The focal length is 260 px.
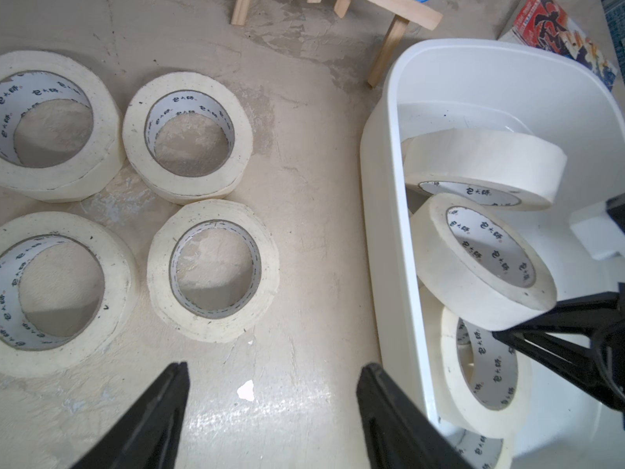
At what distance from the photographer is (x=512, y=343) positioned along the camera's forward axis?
264mm

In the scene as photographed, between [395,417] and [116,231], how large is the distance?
0.26 metres

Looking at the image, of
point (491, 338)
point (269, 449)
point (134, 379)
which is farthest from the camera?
point (491, 338)

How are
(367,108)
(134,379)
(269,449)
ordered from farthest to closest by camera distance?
(367,108) > (269,449) > (134,379)

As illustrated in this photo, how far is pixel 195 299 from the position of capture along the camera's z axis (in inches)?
9.58

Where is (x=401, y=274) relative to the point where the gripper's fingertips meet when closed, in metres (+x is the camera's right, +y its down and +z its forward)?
(0.083, -0.018, 0.130)

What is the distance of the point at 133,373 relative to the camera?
8.52 inches

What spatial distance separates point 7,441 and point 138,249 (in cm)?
16.7

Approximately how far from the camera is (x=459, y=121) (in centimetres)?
38.0

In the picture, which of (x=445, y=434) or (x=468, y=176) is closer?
(x=468, y=176)

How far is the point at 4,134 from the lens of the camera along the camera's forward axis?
191 millimetres

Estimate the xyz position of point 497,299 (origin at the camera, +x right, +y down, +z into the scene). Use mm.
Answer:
(132, 44, 213)

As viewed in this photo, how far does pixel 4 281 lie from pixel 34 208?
6.3 centimetres

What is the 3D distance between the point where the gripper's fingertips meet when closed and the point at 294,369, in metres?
0.19

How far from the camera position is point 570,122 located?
0.38 m

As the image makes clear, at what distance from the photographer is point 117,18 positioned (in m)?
0.25

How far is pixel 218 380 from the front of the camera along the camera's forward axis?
0.792ft

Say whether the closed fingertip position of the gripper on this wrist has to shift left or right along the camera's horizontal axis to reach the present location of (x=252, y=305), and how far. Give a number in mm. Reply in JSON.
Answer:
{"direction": "left", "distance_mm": 41}

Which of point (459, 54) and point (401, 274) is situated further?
point (459, 54)

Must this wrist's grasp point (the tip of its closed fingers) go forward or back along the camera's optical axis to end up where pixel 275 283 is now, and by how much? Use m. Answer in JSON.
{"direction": "forward", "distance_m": 0.143}

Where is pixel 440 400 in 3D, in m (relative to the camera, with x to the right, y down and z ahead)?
(0.106, 0.131, 0.243)

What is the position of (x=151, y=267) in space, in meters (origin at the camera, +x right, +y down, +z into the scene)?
(-0.134, 0.026, 0.203)

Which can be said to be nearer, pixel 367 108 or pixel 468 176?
pixel 468 176

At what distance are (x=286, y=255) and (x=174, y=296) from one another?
0.12m

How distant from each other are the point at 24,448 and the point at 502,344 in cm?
41.8

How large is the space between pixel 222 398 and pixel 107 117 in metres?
0.26

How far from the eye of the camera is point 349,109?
1.092ft
